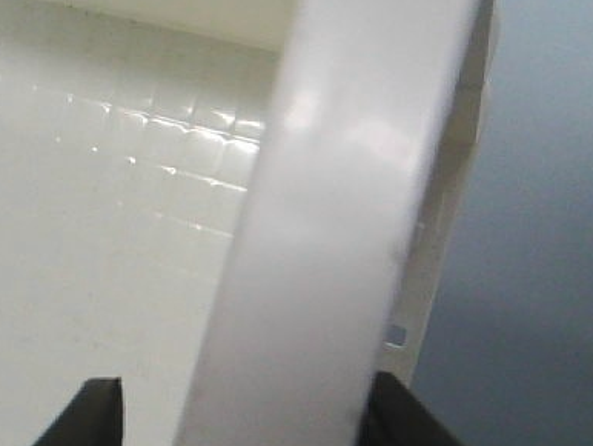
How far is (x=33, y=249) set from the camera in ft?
1.001

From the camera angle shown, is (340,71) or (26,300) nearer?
(340,71)

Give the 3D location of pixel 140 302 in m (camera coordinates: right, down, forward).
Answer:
(-0.062, 0.031, 0.295)

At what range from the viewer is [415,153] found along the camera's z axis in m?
0.079

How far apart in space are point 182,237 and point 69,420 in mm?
193

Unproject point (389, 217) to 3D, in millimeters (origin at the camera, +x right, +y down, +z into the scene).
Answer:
(10, -1, 79)

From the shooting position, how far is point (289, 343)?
7.8cm

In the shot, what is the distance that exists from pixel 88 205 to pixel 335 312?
239mm

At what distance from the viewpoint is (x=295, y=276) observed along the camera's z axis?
79 mm

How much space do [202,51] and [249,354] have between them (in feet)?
0.747

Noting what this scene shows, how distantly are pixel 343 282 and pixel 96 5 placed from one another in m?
0.239

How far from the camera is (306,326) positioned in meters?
0.079

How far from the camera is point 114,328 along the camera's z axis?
0.973 ft

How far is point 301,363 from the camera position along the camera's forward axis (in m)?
0.078

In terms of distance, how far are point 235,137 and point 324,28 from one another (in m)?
0.210

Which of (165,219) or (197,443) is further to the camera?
(165,219)

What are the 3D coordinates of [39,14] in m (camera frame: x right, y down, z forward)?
(-0.105, -0.086, 0.304)

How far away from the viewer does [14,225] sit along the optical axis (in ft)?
1.007

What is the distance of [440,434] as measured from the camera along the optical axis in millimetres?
98

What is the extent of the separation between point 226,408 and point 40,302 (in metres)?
0.247

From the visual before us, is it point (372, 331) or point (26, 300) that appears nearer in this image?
point (372, 331)
